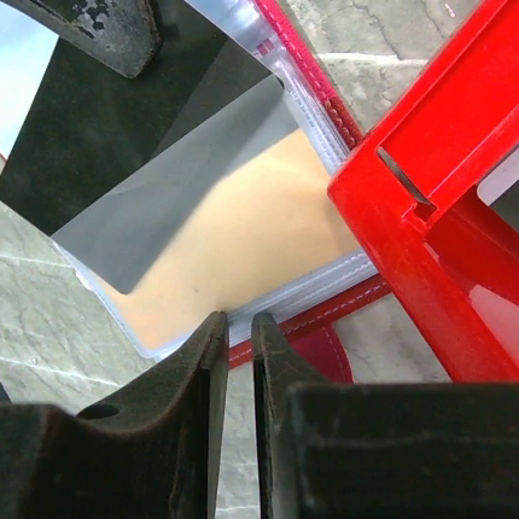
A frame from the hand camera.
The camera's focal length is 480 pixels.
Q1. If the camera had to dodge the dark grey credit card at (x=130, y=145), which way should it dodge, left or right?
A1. Right

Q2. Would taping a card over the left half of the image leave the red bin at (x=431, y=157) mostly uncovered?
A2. Yes

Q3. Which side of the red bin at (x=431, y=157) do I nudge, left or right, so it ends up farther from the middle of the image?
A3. Left

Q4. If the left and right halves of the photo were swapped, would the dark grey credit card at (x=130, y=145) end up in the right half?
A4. Yes

